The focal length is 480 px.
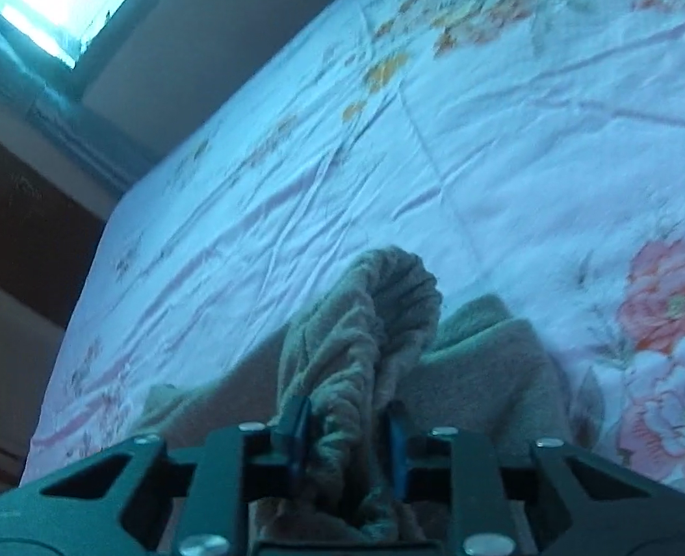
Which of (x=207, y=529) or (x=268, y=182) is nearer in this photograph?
(x=207, y=529)

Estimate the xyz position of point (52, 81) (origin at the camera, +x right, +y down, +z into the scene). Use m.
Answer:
(-1.130, -0.775, 1.527)

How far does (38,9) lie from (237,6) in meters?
0.914

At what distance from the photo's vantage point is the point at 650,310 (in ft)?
0.592

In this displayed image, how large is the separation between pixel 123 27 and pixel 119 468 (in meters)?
1.809

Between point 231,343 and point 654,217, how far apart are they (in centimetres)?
35.0

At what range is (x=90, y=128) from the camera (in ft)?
5.153

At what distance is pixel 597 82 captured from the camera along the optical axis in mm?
279

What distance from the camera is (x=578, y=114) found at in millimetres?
276

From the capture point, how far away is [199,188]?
0.828 meters

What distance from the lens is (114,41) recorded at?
147.0 centimetres

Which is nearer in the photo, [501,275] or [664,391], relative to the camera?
[664,391]

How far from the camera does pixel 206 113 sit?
1.656 meters

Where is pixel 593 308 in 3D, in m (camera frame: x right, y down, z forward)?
(0.116, 0.013, 0.202)

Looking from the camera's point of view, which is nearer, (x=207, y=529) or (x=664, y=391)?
(x=207, y=529)

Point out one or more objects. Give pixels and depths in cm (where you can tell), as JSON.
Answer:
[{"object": "pants", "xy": [355, 348]}, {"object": "bed sheet", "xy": [556, 147], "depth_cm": 27.5}]

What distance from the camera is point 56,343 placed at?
235.5 centimetres

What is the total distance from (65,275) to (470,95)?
2.316m
